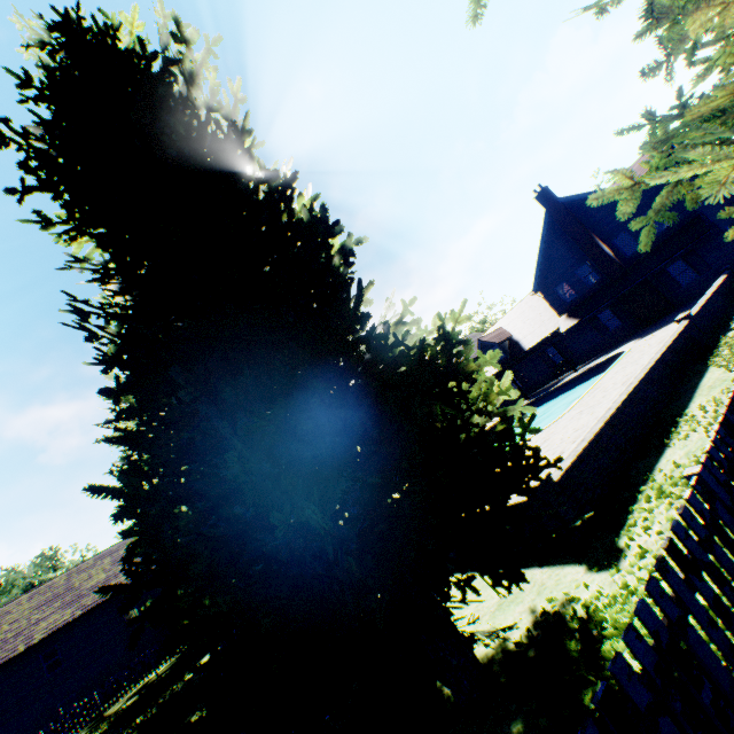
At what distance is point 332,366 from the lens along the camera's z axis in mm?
4410

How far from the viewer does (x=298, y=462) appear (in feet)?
13.0

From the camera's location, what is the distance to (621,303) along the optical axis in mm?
25578

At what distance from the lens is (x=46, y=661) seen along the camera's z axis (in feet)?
100

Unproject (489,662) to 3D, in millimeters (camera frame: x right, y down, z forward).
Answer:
(1560, 3772, 4688)

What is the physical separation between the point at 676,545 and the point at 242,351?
404 centimetres

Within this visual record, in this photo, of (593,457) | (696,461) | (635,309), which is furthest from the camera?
(635,309)

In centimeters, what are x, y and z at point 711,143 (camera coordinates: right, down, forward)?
(243, -157, 259)

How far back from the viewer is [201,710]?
10.1m

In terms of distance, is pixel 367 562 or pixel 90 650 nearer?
pixel 367 562

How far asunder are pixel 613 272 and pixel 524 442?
27498 mm

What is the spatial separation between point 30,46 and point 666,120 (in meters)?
9.39

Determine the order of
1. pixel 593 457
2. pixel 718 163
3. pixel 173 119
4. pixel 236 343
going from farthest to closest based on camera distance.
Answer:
pixel 593 457
pixel 173 119
pixel 236 343
pixel 718 163

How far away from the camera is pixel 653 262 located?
76.4 ft

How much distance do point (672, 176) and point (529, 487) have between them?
310 cm

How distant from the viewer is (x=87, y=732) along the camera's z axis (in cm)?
1756

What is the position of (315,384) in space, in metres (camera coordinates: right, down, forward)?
(-0.51, 0.18, 3.63)

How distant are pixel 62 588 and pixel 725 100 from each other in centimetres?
4452

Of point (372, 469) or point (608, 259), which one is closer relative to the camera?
point (372, 469)

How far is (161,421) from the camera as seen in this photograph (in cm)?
505

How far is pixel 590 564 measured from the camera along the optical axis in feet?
17.1

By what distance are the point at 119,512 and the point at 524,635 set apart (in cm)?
496

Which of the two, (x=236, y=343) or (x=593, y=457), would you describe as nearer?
(x=236, y=343)
